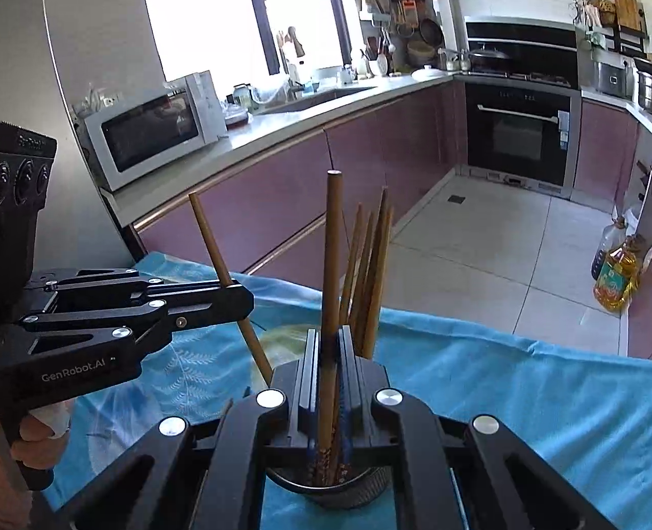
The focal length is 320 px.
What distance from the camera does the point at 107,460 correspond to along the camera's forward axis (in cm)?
23.5

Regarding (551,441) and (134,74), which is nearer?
(551,441)

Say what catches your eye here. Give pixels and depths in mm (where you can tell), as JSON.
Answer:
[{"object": "black round mesh holder", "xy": [349, 490]}, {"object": "blue floral cloth table", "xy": [528, 368], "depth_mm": 248}]

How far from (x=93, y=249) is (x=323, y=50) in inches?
79.63

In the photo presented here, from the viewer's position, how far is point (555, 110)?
4.622 ft

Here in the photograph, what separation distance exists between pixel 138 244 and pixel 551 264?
68.32 inches

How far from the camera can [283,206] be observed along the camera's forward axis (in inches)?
40.27

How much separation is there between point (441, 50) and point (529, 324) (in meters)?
2.164

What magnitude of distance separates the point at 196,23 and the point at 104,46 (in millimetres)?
530

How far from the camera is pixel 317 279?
1265 millimetres

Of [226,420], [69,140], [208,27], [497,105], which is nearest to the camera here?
[226,420]

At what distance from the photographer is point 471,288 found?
4.328 feet

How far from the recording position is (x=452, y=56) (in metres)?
1.928

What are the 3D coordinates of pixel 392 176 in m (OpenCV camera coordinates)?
(0.334, -0.445, 1.512)

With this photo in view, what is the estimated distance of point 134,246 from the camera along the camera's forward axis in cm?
67.2

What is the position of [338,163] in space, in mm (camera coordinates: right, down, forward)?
(48, -394, 1170)

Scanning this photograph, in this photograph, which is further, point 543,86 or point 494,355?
point 543,86

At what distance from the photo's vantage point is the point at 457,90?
1.799 m
